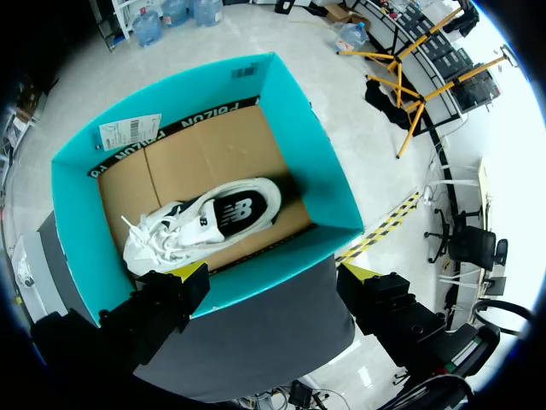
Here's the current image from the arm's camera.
From the viewpoint of this photo, the sneaker at column 205, row 217 is twenty-one centimetres away.
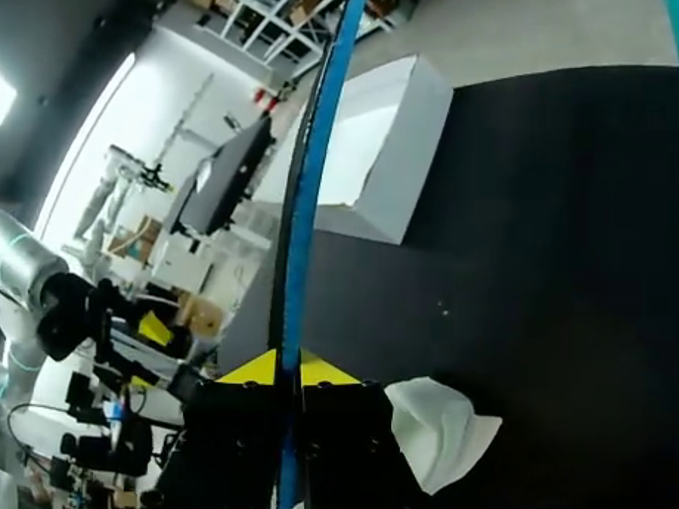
From the viewpoint of this photo, point column 549, row 198 is twenty-eight centimetres away.
